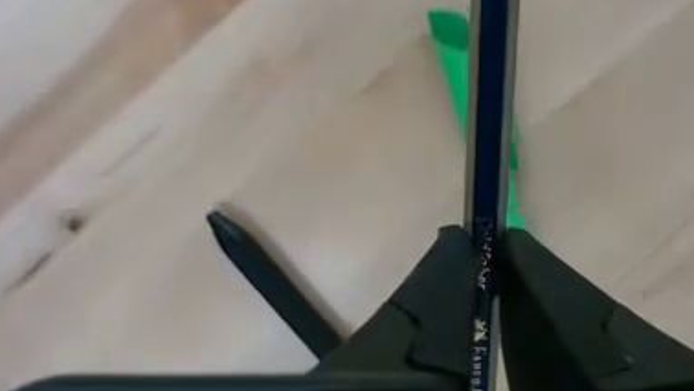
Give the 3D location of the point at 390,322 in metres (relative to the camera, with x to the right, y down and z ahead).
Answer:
(0.005, 0.015, 0.072)

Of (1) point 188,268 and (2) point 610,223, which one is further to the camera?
(1) point 188,268

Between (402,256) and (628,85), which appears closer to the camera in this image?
(628,85)

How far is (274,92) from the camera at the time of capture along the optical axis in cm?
19.2

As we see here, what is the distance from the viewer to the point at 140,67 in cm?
19.8

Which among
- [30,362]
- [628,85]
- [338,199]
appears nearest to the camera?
[628,85]

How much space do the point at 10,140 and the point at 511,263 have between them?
0.604ft

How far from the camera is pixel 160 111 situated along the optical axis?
0.657 feet

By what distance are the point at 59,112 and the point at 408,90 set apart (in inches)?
4.46

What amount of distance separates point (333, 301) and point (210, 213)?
49 mm

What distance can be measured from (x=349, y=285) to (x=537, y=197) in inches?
2.69

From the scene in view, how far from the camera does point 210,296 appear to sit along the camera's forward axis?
0.696ft

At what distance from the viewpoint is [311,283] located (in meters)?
0.204

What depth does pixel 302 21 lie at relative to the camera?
7.32 inches

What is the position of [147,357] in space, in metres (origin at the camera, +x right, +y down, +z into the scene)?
(-0.067, 0.055, 0.222)

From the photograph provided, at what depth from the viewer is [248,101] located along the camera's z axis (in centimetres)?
19.4

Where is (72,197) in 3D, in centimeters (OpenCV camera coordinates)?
(-8.9, 0.0, 21.2)

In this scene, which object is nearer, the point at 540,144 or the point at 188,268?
the point at 540,144

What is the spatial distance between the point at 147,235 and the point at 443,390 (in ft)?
0.616

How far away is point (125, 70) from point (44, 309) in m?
0.089

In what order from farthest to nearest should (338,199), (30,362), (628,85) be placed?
(30,362)
(338,199)
(628,85)

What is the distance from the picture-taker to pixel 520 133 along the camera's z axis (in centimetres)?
18.1

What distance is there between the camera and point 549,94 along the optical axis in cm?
17.7
